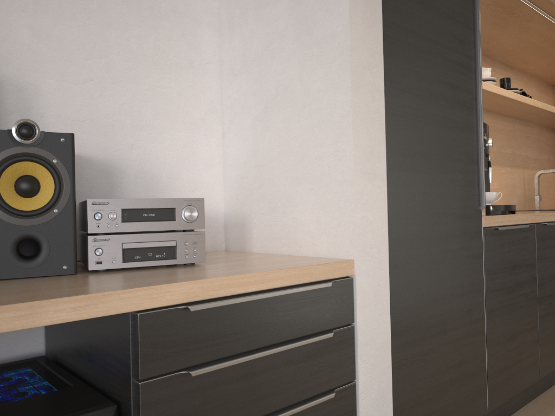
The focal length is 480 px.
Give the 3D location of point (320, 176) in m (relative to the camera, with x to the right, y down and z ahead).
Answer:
(0.12, -0.09, 1.38)

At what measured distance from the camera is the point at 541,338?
2.14 m

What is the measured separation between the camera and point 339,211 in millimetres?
1330

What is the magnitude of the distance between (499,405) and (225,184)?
1.35 m

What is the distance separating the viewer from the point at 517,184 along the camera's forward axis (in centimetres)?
345

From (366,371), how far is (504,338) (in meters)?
0.88

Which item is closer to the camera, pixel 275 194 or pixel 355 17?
pixel 355 17

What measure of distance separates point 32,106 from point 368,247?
1.00 m

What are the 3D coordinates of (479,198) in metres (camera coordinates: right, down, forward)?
(0.75, -0.04, 1.78)

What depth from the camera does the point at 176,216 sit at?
1.22 meters

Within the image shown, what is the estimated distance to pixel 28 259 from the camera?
1.07 m

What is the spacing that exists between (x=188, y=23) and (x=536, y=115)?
106 inches

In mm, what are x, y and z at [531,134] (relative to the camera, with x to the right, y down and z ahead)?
(1924, -556, 3642)

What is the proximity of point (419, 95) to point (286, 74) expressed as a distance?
0.43m

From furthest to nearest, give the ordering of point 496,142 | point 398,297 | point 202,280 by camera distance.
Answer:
point 496,142
point 398,297
point 202,280

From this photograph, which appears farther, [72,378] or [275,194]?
[275,194]

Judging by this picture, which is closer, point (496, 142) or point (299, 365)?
point (299, 365)

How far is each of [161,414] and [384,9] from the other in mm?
1216

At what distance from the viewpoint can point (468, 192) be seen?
172cm

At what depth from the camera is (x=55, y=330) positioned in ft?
3.99

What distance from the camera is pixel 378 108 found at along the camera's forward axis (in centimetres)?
138

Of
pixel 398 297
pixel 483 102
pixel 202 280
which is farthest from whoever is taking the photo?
pixel 483 102

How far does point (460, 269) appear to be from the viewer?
1.67m
